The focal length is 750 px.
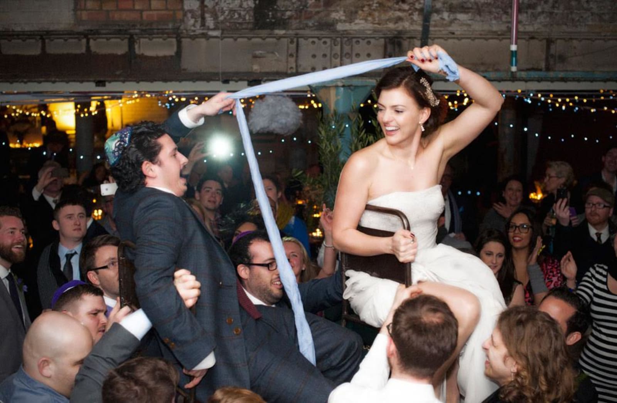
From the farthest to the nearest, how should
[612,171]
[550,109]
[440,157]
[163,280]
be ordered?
[550,109] → [612,171] → [440,157] → [163,280]

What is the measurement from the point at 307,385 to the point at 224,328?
0.45 meters

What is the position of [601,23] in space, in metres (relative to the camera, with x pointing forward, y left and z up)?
(7.61, -2.97, 1.80)

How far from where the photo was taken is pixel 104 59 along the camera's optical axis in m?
7.66

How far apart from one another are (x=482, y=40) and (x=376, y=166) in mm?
4577

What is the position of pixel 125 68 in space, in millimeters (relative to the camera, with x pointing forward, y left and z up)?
(7676, 1871, 1361)

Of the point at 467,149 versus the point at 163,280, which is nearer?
the point at 163,280

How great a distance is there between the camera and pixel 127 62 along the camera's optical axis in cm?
766

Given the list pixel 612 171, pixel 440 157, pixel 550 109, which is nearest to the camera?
pixel 440 157

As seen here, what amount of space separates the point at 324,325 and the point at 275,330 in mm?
279

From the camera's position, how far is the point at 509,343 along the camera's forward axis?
2787 mm

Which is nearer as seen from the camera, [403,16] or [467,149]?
[403,16]

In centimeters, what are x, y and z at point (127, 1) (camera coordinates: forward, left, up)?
(767, 185, 204)

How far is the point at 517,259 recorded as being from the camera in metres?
5.29

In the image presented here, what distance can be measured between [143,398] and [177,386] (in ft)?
1.66

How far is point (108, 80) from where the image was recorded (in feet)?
25.2

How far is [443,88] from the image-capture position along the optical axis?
7.50 metres

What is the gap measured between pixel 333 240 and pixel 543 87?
15.6 feet

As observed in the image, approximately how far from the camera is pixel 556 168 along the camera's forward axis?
23.5ft

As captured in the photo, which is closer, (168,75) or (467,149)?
(168,75)

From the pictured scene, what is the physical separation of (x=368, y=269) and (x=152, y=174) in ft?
3.68

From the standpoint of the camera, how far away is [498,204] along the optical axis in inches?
278

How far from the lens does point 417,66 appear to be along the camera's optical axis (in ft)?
10.8
